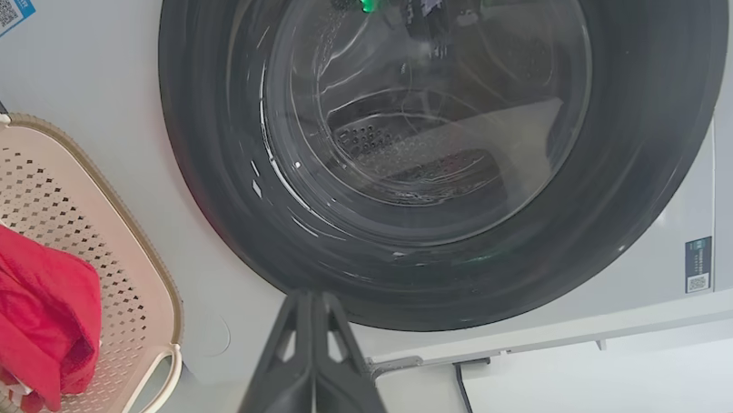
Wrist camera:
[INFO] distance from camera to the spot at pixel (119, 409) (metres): 0.38
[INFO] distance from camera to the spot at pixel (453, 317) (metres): 0.47
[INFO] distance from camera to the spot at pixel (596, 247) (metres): 0.44
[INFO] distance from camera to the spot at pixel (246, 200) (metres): 0.46
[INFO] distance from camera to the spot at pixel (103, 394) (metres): 0.41
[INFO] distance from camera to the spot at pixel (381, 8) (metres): 0.45
